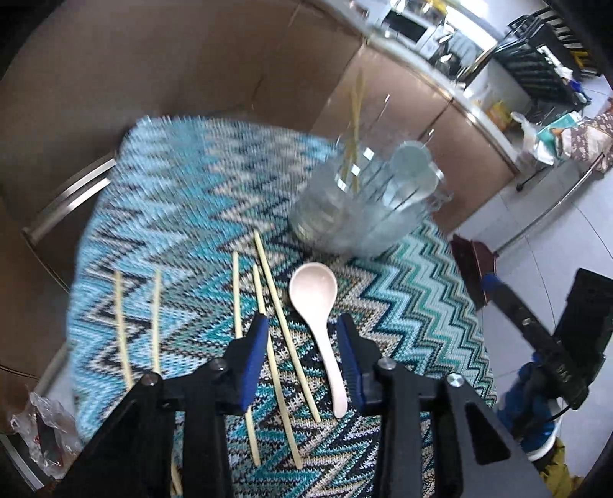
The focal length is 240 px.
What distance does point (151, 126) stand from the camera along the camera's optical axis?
0.257 metres

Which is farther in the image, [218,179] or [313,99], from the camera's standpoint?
[313,99]

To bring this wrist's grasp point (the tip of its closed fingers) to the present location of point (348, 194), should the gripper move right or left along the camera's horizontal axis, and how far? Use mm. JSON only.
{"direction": "right", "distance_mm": 39}

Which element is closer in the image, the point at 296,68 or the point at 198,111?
the point at 198,111

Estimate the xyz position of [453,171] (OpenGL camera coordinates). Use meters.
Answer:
(0.691, 0.397, -0.870)

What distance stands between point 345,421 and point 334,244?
0.604 feet

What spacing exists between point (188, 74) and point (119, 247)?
0.305m

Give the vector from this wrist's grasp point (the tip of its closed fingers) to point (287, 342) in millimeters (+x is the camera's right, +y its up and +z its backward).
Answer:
(-14, -40, -68)

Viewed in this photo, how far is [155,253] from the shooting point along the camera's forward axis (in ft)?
0.608

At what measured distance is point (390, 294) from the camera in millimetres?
283

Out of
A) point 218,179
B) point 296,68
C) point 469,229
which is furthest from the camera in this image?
point 469,229

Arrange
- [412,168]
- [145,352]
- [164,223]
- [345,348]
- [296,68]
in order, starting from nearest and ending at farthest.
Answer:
[345,348]
[145,352]
[164,223]
[412,168]
[296,68]

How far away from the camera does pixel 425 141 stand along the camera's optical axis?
2.791 ft

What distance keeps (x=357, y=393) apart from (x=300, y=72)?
2.537 feet

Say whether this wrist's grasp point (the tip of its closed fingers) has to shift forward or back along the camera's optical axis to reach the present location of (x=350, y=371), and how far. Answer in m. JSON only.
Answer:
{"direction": "back", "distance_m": 0.047}

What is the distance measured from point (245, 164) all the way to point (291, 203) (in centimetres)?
8.5

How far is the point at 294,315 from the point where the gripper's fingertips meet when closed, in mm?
88

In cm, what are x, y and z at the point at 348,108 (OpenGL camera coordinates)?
(20.8, 68.7, -91.3)

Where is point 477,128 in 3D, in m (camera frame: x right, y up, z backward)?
(0.746, 0.552, -0.681)

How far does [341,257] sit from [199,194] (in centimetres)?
18.2

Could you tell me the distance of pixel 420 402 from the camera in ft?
0.200

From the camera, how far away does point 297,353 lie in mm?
197

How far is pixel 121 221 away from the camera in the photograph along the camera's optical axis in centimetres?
18.1

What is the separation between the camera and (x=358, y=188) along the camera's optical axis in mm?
197

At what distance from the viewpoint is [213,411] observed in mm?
54

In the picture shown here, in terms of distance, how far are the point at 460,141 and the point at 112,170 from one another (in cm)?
115.1

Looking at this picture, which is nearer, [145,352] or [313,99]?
[145,352]
